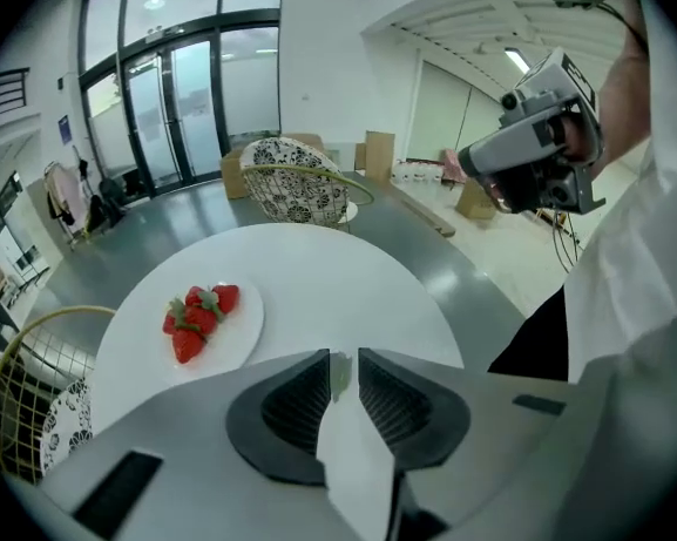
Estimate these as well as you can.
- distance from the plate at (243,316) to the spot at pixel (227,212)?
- ~2.13 m
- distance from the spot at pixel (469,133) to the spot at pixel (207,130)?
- ~5.38 m
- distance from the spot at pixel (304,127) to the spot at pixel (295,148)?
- ~2.73 m
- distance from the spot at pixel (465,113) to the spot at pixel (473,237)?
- ~3.24 m
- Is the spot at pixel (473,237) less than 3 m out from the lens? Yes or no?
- Yes
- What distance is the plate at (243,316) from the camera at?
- ~0.19 m
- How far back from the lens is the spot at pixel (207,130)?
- ~1.97 m
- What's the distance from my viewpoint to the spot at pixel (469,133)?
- ~2.90 m
